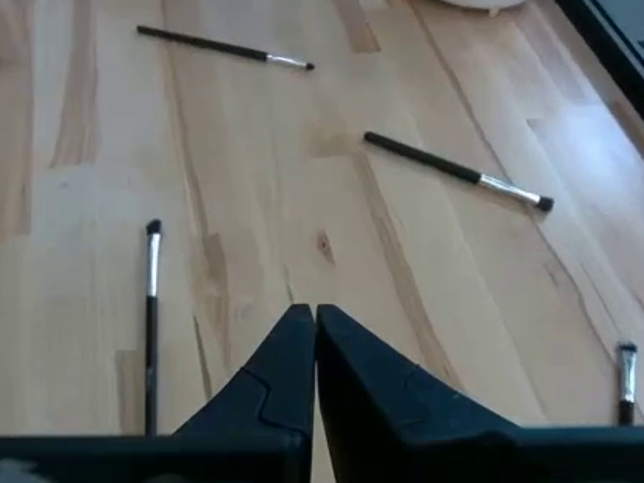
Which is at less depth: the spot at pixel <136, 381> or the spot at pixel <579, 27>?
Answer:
The spot at pixel <136, 381>.
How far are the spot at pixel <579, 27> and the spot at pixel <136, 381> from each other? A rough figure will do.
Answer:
Approx. 0.45 m.
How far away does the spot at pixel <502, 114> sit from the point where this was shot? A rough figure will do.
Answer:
Approx. 0.39 m.
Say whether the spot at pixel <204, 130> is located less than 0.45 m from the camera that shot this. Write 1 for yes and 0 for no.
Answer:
1
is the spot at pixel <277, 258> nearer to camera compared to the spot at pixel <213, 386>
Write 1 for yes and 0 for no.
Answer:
0
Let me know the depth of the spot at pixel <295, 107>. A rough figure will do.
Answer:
Approx. 0.36 m.
